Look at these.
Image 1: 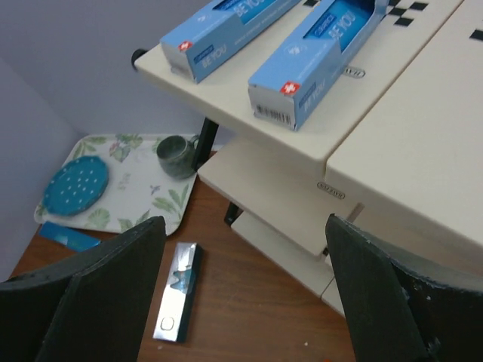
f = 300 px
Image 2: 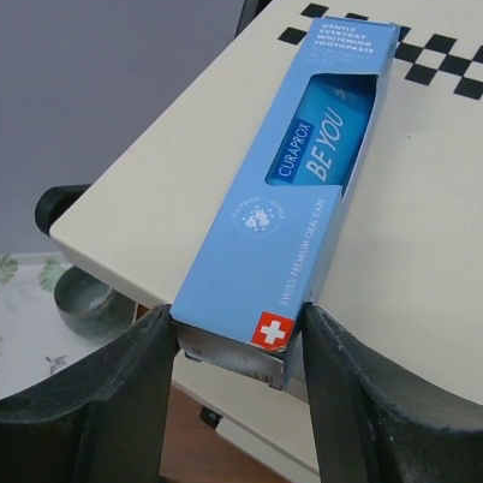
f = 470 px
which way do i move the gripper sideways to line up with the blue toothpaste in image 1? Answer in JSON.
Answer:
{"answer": "right"}
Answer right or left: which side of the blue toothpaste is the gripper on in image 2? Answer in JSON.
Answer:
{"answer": "left"}
